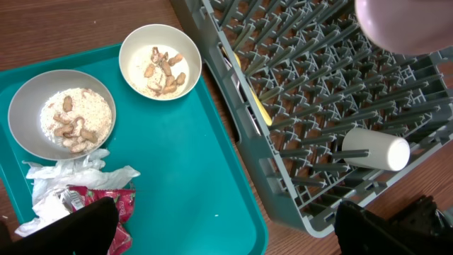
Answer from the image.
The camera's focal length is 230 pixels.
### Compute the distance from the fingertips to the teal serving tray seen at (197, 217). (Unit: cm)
29.7

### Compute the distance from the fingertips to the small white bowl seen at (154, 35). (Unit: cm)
34.2

